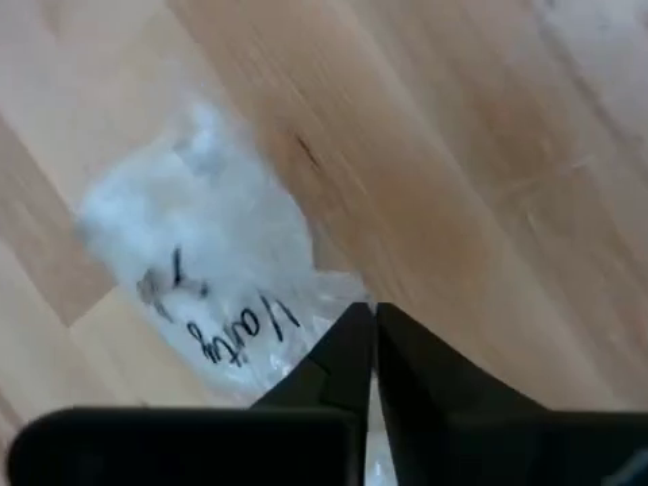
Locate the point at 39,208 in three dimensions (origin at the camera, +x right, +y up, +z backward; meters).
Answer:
(-0.116, 0.014, -0.179)

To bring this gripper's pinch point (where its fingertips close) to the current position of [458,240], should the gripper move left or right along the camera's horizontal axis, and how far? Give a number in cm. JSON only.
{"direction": "right", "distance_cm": 2.4}

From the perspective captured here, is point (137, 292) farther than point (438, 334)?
Yes

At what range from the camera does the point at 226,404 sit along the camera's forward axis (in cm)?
16.9

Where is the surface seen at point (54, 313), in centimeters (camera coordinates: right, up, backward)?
(-12.0, -3.1, -19.4)

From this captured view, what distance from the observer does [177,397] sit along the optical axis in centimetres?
17.9

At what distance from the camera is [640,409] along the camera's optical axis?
4.46 inches

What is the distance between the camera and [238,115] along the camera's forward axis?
13.4 cm

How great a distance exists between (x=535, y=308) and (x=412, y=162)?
5.2cm

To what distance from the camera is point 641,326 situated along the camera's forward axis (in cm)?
10.8

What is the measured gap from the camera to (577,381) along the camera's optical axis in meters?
0.118

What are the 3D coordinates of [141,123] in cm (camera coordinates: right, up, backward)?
(-6.2, 4.0, -14.8)

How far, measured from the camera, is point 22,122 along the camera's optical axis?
0.169 metres

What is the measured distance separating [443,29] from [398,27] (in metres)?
0.011

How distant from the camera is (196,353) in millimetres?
168

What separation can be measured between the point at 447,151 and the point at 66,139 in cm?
13.8

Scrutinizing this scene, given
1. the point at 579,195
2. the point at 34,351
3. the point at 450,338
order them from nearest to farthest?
the point at 579,195
the point at 450,338
the point at 34,351

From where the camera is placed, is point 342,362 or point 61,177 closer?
point 342,362

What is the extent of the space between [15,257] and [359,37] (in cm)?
17.6

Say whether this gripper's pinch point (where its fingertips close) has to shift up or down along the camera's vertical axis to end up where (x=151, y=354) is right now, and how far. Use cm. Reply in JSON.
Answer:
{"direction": "down", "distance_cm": 2.6}

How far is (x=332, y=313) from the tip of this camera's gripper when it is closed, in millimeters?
31

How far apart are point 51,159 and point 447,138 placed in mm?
147

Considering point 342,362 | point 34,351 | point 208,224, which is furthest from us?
point 34,351

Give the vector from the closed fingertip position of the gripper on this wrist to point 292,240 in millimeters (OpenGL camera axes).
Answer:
(-23, 20, -29)

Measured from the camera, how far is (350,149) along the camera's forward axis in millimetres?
124

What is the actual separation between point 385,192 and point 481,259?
0.106ft

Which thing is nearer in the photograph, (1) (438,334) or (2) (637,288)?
(2) (637,288)
